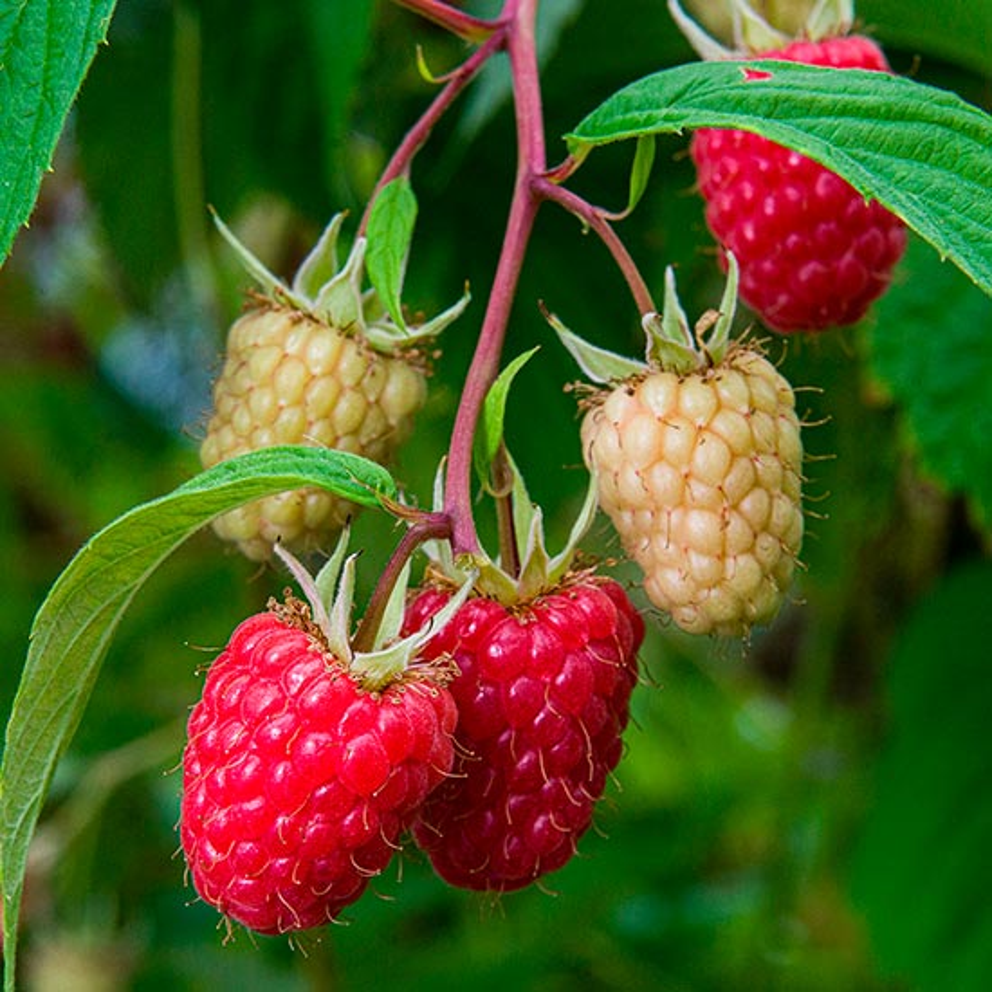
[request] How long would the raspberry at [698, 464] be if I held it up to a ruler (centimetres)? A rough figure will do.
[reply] Approximately 3 cm
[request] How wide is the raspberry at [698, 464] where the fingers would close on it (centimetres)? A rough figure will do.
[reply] Approximately 2 cm
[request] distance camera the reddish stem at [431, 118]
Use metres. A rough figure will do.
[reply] Approximately 0.22 m
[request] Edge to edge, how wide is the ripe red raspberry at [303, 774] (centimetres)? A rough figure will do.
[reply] Approximately 2 cm
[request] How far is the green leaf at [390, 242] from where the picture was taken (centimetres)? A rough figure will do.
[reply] Approximately 22 cm
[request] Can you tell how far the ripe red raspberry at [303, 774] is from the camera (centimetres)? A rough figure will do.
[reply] Approximately 19 cm
